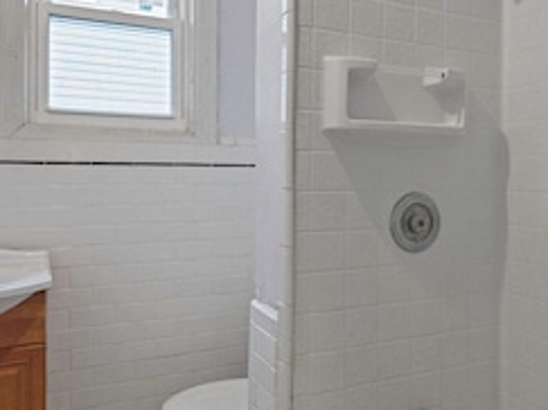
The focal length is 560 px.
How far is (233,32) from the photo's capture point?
243 centimetres

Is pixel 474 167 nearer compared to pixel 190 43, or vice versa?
pixel 474 167

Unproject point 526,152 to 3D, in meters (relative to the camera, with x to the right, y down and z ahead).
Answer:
(0.76, -0.16, 1.57)

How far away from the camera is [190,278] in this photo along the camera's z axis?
2.44 metres

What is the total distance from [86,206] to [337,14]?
1314 millimetres

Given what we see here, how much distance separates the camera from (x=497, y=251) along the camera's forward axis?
1660 mm

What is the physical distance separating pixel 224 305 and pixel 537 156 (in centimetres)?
147

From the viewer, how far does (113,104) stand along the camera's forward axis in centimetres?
237

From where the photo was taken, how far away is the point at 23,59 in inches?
87.4

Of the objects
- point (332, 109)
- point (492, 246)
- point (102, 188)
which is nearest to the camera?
point (332, 109)

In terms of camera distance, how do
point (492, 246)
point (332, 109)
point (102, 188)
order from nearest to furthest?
1. point (332, 109)
2. point (492, 246)
3. point (102, 188)

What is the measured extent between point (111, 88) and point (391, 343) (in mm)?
1533

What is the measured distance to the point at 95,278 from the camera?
90.8 inches

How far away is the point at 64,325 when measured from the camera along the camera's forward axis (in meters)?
2.28

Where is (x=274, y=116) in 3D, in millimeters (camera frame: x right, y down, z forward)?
(15, -243, 1522)

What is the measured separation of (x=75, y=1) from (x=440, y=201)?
165cm

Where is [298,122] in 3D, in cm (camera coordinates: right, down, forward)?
(8, -21, 141)

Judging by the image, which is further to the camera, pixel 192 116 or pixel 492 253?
pixel 192 116

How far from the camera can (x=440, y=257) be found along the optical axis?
1.58 m

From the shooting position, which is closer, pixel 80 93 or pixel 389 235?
pixel 389 235

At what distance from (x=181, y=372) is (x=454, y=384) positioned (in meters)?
1.23

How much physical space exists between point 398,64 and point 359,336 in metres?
0.74

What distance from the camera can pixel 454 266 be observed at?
160 cm
